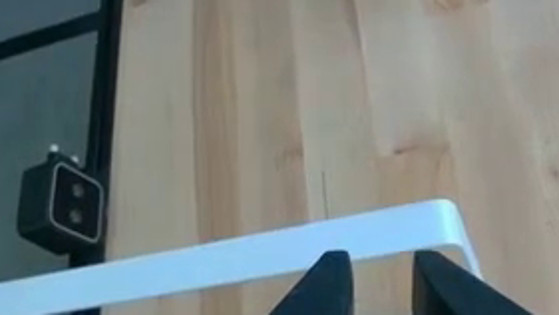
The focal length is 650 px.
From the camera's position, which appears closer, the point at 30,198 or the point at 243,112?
the point at 30,198

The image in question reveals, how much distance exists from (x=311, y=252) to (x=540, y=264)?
17.5 centimetres

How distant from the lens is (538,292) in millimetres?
319

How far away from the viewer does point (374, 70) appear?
416mm

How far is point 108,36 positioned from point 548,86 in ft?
1.097

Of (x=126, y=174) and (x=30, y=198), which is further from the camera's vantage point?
(x=126, y=174)

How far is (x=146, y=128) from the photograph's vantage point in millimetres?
466

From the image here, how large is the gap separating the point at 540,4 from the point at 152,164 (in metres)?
0.273

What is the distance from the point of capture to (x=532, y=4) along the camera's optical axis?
1.295 ft

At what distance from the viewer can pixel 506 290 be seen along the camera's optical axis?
0.325 meters

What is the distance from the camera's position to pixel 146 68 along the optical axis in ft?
1.619

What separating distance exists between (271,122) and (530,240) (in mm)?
180

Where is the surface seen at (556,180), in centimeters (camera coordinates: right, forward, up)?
(15.1, 34.0, -1.2)

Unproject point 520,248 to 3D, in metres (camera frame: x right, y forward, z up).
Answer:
(0.128, 0.332, -0.048)

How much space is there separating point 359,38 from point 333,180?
104mm

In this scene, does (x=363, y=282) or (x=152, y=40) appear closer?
(x=363, y=282)

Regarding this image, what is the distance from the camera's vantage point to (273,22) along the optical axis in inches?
18.42

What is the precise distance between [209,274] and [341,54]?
250 millimetres

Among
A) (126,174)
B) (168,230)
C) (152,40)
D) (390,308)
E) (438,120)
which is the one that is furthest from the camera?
(152,40)

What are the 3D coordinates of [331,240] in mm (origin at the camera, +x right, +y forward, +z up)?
(17, 204, -26)

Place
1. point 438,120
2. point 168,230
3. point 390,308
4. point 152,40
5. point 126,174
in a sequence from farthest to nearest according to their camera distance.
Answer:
1. point 152,40
2. point 126,174
3. point 168,230
4. point 438,120
5. point 390,308

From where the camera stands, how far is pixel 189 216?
0.419 meters

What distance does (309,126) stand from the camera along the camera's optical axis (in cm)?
41.6
